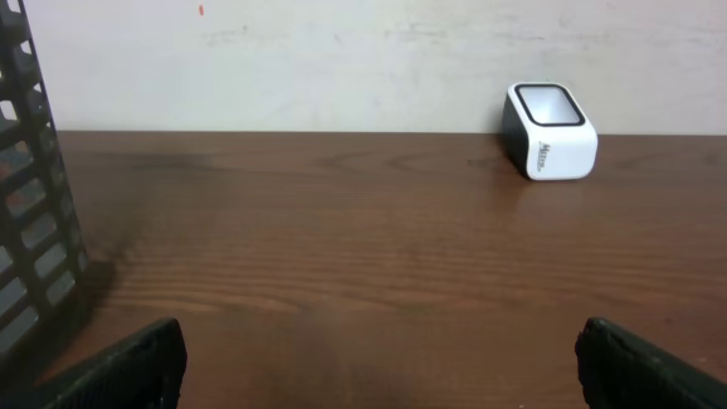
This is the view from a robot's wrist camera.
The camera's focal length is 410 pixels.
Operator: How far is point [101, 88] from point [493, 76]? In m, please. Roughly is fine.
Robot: 0.56m
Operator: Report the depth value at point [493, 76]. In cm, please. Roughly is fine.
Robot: 58cm
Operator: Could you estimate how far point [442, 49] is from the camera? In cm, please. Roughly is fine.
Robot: 56cm
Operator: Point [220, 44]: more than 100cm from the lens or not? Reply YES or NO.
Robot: NO
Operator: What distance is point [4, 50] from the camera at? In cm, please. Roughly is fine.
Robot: 22cm
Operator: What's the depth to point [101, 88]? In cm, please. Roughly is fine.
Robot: 59cm
